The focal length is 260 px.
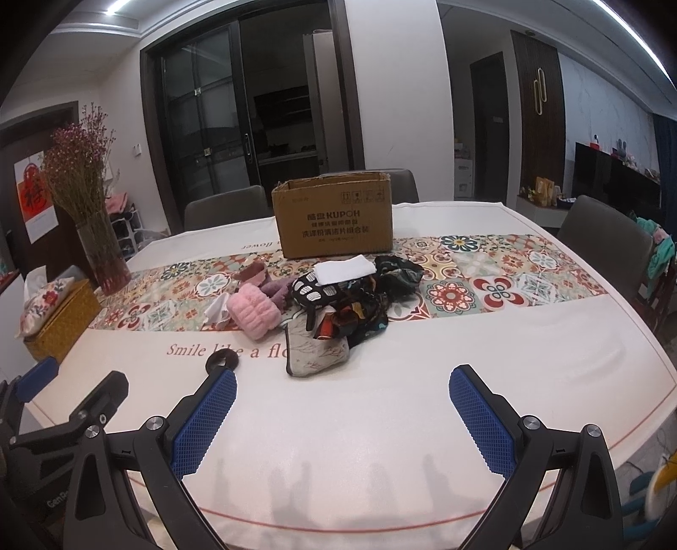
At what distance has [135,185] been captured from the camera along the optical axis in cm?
149.6

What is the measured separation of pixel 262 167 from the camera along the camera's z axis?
10.691ft

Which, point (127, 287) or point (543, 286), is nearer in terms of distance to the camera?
point (543, 286)

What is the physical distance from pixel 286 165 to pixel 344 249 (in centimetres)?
327.3

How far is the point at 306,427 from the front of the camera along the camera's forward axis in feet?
0.79

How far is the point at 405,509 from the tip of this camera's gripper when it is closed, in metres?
0.16

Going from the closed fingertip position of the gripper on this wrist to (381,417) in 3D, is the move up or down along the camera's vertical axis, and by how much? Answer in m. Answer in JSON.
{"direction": "down", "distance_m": 0.092}

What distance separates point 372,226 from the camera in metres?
0.50

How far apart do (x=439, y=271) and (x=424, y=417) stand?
290 mm

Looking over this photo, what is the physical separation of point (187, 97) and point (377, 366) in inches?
83.75

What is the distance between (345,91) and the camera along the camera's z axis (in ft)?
4.06

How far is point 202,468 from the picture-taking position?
0.20m

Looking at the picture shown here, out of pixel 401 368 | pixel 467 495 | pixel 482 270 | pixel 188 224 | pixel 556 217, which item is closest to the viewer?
pixel 467 495

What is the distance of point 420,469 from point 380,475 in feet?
0.12

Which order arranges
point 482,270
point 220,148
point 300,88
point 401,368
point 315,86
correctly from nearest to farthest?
point 401,368 < point 482,270 < point 315,86 < point 220,148 < point 300,88

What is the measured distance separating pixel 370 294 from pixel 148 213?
2.18 metres

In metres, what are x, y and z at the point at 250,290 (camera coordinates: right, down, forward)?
(-0.127, -0.002, 0.348)

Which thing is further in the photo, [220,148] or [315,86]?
[220,148]

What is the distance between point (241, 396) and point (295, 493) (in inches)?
5.34

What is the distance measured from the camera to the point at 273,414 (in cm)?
25.5

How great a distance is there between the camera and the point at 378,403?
257mm

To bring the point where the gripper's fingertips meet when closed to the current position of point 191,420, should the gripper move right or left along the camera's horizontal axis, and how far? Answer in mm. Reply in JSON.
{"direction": "left", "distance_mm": 51}

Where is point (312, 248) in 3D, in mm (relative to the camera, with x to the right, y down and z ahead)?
(-63, -88, 534)

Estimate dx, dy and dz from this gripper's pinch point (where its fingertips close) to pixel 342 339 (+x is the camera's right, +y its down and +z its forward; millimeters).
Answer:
(-1, 19, 171)

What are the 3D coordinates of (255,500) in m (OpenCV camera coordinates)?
(-0.080, 0.192, 0.173)

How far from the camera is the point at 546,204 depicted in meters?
1.87

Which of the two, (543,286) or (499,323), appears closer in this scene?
(499,323)
